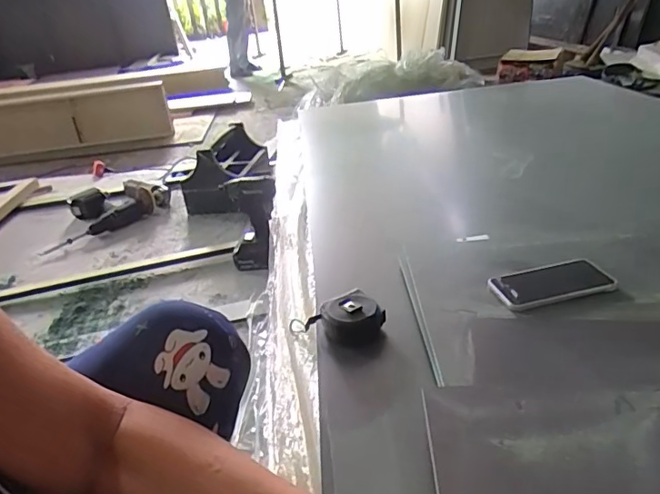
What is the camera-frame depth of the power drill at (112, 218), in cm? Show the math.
Edge pixels: (44, 250), (168, 206)
Physical size across the view: about 40.2 cm
Size in pixels = sqrt((168 - 44)^2 + (250 - 206)^2) = 132 px
Focal length: about 520 px
Distance from the camera = focal length * physical size / size in pixels = 520 * 40.2 / 132 = 158.4 cm
